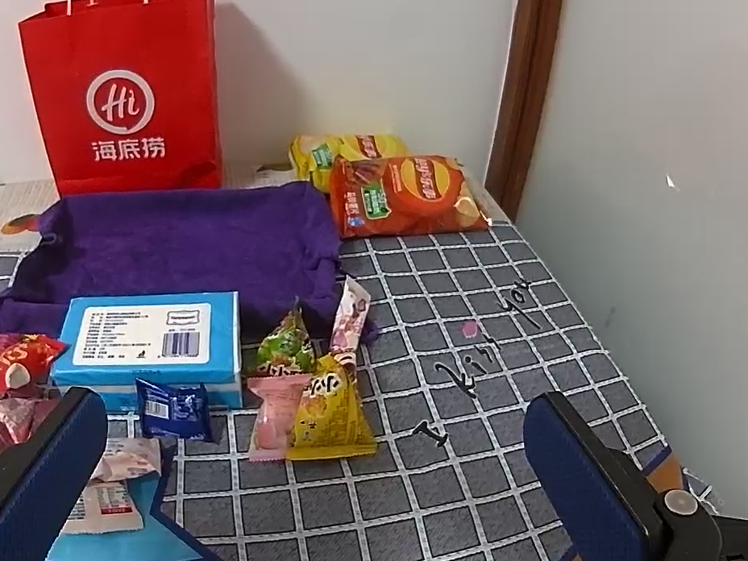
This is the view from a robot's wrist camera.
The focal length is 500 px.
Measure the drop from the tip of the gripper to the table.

I'd estimate 238 mm.

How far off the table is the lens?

The camera is at 346 mm.

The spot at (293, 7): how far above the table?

Its height is 229 mm.

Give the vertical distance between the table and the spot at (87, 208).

Its height is 24 mm.

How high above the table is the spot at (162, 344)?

It's 53 mm up.

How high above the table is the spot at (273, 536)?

It's 0 mm up.

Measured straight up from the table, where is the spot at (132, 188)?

It's 30 mm up.

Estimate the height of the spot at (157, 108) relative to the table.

Its height is 139 mm.

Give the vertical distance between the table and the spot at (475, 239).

It's 0 mm up.

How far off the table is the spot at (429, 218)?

It's 22 mm up.

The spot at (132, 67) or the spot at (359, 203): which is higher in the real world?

The spot at (132, 67) is higher.

